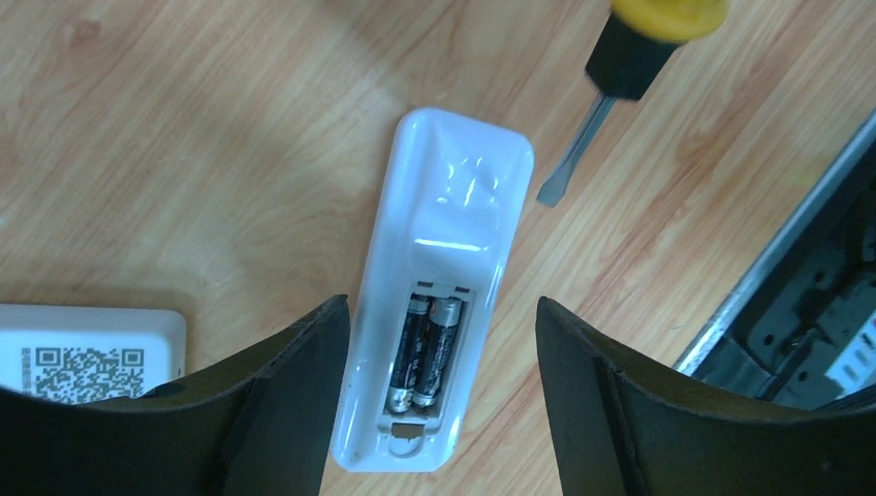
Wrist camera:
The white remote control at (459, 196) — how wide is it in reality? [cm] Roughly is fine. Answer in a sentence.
The true width of the white remote control at (459, 196) is 5 cm.
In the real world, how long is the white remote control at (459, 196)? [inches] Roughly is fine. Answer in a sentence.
The actual length of the white remote control at (459, 196) is close to 5 in.
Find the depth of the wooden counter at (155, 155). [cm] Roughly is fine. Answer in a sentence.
The estimated depth of the wooden counter at (155, 155) from the camera is 13 cm.
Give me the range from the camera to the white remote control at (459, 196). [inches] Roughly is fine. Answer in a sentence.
The distance between the lens and the white remote control at (459, 196) is 6 in.
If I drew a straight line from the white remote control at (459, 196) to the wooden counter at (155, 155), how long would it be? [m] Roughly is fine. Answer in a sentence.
The white remote control at (459, 196) and the wooden counter at (155, 155) sit about 0.09 m from each other.
